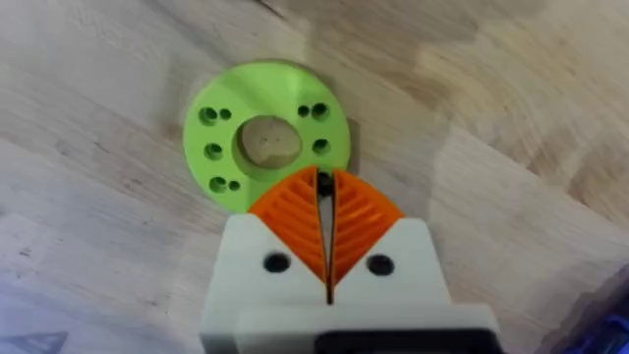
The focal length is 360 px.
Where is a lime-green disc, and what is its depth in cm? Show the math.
Location: (271, 88)
Edges: (187, 161), (335, 98)
Span in pixels = √((335 − 187)² + (161 − 98)²) = 161 px
Actual span ≈ 8.3 cm
Distance = focal length × actual span ÷ span in pixels = 360 × 8.3 ÷ 161 = 18.6 cm
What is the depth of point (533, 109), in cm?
20.5
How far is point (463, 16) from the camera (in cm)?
18.3
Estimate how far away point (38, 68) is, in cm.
18.4
